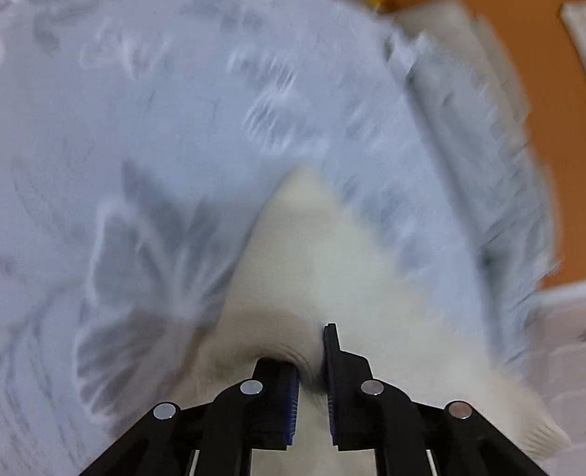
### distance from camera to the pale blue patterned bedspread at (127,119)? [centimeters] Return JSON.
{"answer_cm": 14.5}

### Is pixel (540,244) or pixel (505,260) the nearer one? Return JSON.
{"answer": "pixel (505,260)"}

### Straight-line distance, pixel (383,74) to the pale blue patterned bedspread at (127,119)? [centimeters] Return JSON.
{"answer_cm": 58.6}

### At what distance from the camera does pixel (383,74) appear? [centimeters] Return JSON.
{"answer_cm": 55.1}

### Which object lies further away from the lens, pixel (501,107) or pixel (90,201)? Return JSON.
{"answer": "pixel (501,107)"}

